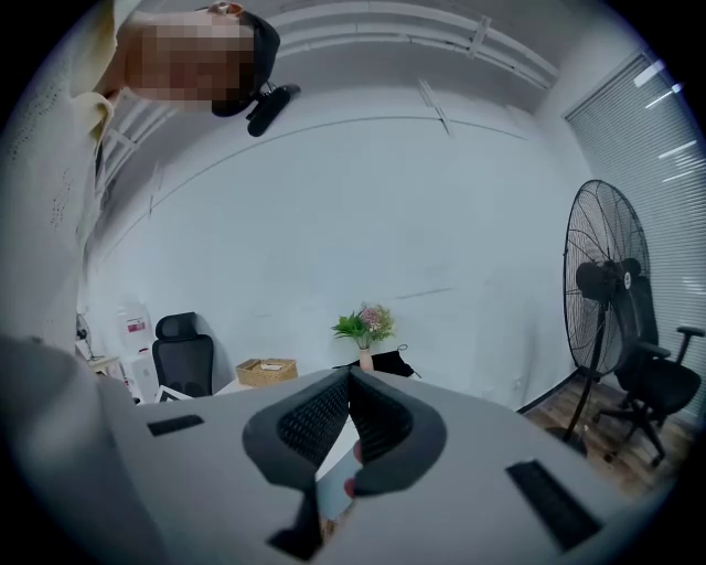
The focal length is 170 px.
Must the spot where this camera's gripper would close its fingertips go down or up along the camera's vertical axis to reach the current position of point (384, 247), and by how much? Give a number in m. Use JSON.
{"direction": "up", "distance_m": 0.229}

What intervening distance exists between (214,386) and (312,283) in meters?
0.99

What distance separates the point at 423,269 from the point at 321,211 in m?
0.57

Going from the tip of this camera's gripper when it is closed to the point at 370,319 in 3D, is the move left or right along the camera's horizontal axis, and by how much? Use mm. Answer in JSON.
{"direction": "right", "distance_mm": 73}

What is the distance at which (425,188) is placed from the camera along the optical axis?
0.75 meters

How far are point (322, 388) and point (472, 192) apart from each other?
1.10m

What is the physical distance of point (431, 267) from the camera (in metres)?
0.75

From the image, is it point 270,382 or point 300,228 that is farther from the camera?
point 300,228

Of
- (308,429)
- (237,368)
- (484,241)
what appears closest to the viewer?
(308,429)

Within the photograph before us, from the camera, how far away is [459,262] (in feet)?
2.45

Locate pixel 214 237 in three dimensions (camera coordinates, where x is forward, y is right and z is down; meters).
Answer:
(0.801, -0.813, -0.280)

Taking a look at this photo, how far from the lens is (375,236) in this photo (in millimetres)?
765

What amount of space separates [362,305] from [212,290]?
865 mm

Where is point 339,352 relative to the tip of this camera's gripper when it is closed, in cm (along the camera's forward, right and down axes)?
(67.1, -5.7, 27.5)

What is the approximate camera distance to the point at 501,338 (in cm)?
72.7

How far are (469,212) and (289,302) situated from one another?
104.4 cm

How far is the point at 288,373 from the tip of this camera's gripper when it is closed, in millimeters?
661

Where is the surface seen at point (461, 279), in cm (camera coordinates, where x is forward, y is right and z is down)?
(74.6, 54.5, -2.7)

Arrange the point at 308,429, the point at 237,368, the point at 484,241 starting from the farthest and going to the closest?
the point at 484,241, the point at 237,368, the point at 308,429

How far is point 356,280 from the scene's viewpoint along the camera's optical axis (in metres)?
0.77

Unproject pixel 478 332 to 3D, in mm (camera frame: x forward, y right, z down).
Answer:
(738, 661, 250)

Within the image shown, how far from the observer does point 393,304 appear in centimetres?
76.5

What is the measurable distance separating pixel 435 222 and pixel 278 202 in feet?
2.65

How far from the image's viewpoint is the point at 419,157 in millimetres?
747

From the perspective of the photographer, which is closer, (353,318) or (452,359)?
(353,318)

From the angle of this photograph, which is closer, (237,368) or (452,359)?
(237,368)

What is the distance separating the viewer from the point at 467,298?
0.74m
